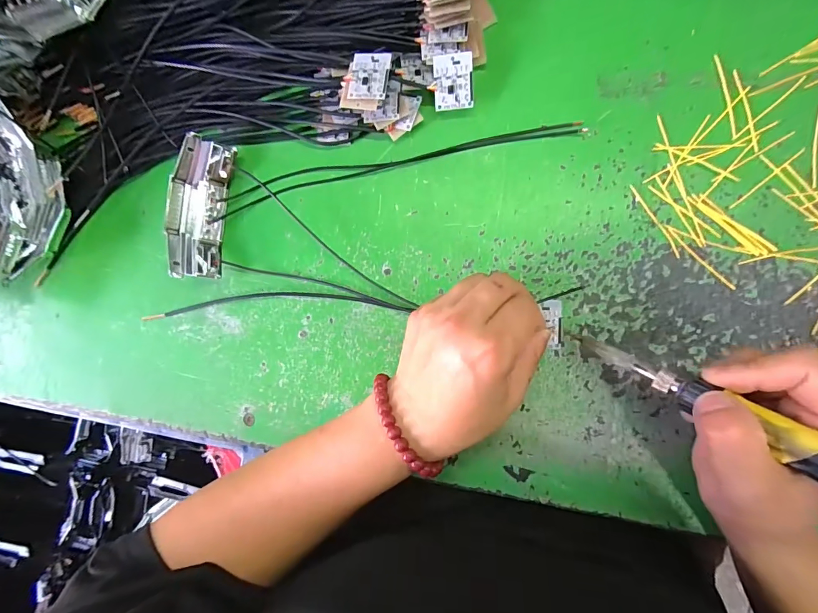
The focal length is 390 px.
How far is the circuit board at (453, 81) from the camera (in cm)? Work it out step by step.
Edge pixels: (452, 53), (452, 110)
True size: about 3.8 cm
Apparent size = 110 - 53 = 57 px
Depth = focal length * true size / apparent size = 390 * 3.8 / 57 = 26.0 cm
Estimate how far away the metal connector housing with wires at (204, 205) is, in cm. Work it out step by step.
Edge pixels: (198, 135), (180, 277)
True size: about 10.6 cm
Apparent size = sqrt((198 - 180)^2 + (277 - 135)^2) = 143 px
Depth = focal length * true size / apparent size = 390 * 10.6 / 143 = 28.9 cm
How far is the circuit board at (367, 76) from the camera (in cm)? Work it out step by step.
Edge pixels: (369, 52), (369, 100)
True size: about 3.1 cm
Apparent size = 100 - 52 = 48 px
Depth = focal length * true size / apparent size = 390 * 3.1 / 48 = 25.2 cm
